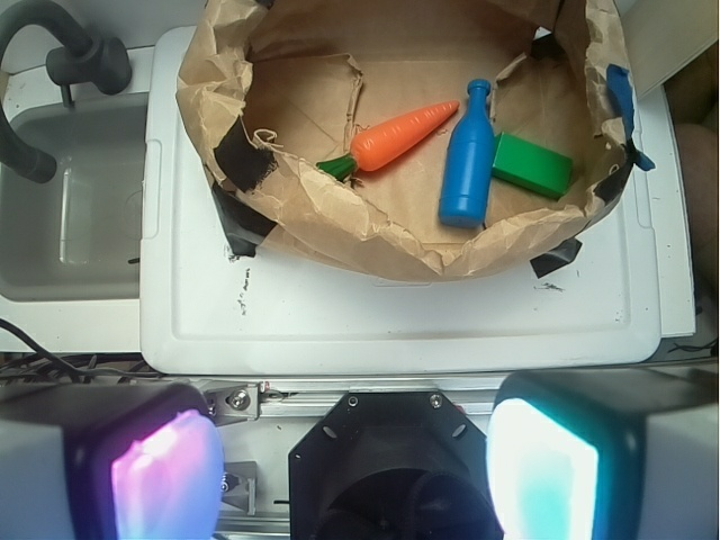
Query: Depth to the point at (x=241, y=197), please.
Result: 7.6 inches.
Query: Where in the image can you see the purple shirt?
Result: Not found.
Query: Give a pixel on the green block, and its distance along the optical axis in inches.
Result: (x=532, y=167), 10.6 inches
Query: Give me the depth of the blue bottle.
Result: 10.2 inches.
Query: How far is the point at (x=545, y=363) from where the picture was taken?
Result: 11.1 inches.
